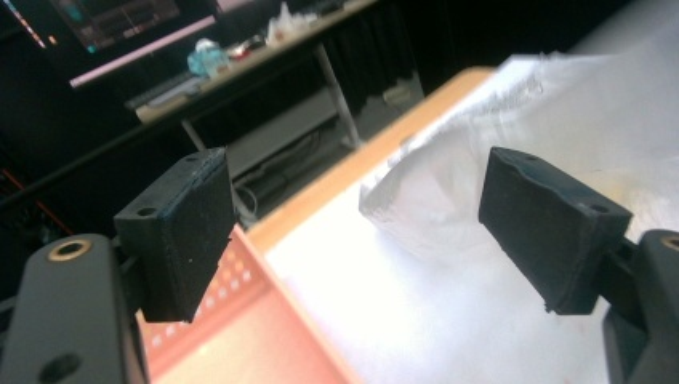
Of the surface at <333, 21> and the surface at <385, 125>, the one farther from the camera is the surface at <385, 125>.
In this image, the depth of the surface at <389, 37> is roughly 2.16 metres.
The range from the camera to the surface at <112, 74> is 1.30 metres.
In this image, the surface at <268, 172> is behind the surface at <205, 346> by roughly 1.80 metres.
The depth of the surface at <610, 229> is 0.07 metres.
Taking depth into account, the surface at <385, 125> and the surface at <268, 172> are 0.76 metres apart.
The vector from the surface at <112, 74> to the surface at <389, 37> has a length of 1.54 metres.
